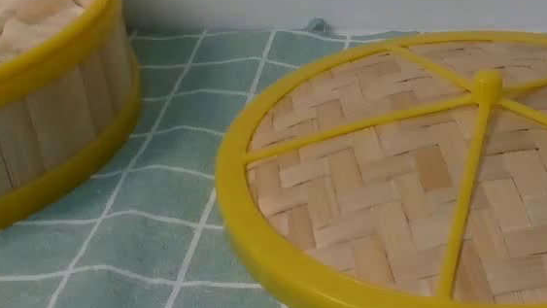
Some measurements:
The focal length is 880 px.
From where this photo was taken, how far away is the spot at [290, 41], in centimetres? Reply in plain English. From where the picture was taken, the spot at [290, 41] is about 56 centimetres away.
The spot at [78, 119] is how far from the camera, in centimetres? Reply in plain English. The depth of the spot at [78, 119] is 43 centimetres.
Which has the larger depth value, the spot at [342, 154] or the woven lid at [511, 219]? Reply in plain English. Of the spot at [342, 154] and the woven lid at [511, 219], the one with the larger depth is the spot at [342, 154].
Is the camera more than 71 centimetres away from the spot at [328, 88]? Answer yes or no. no
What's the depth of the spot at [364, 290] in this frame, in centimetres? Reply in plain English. From where the picture was taken, the spot at [364, 290] is about 33 centimetres away.
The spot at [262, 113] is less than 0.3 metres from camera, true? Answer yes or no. no
